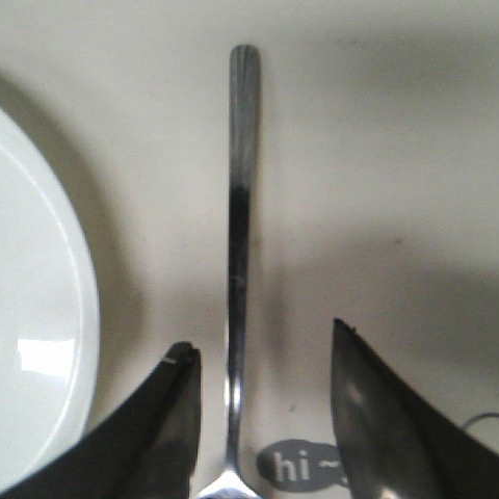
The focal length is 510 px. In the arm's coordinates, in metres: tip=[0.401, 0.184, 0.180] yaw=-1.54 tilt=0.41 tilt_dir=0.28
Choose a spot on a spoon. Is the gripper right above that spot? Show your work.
Spoon: at (247, 67)
Going straight down, the gripper lands at: (289, 339)
Gap right in the image ≈ -0.010 m
Gap up in the image ≈ 0.090 m
Image right, in the arm's axes = (cos(yaw), sin(yaw)) = (cos(-1.54), sin(-1.54)) = (0.031, -1.000)
Image up, in the arm's axes = (-sin(yaw), cos(yaw)) = (1.000, 0.031)
Move = gap right × image right + gap up × image up = -0.010 × (0.031, -1.000) + 0.090 × (1.000, 0.031) = (0.090, 0.013) m
Goal = tip + move = (0.401, 0.184) + (0.090, 0.013) = (0.491, 0.197) m
Distance to move = √(0.090² + 0.013²) = 0.091 m
Lined up (within 0.02 m)? 0.091 ≥ 0.02, so no
